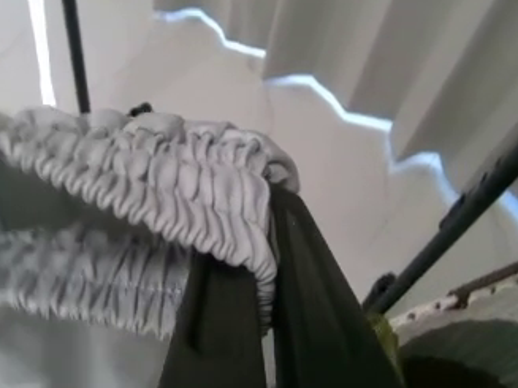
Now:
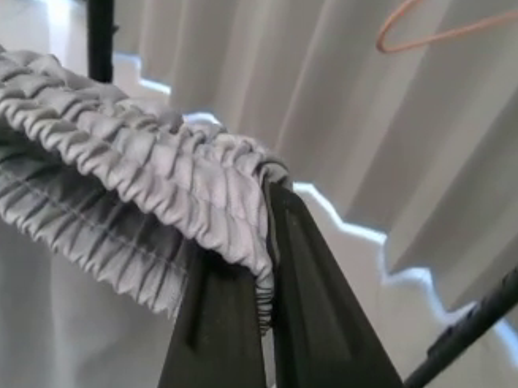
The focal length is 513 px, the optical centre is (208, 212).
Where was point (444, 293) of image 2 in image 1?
[454, 176]
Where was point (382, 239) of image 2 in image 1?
[387, 127]
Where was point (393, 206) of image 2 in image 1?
[398, 93]
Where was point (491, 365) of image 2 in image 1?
[503, 240]
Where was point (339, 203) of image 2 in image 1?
[341, 92]
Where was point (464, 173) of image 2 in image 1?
[473, 44]
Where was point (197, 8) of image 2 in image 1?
out of view
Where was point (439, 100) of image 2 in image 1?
out of view
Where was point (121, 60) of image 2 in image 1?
out of view
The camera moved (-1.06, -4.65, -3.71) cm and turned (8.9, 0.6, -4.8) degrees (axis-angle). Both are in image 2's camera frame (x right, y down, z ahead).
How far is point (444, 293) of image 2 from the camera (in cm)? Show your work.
Same point in image 1: (454, 176)
Lens distortion: small
Corrected for the turn = (454, 176) rotated by (-8.9, -0.6, 4.8) degrees = (447, 276)
Parallax in y = 276 − 293 = -17 px
Pixels from centre = 276 − 212 = 64 px
Depth = (focal length × move down − pixels from centre × move ahead) / parallax = (513 × (-4.65) − 64 × (-3.71)) / (-17) = (-2385.45 − (-237.44)) / (-17) = -2148.01 / (-17) = 126.4 cm
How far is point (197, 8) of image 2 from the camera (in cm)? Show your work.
Same point in image 1: out of view, so can't triangulate
Depth by eye ≈ 142.9 cm
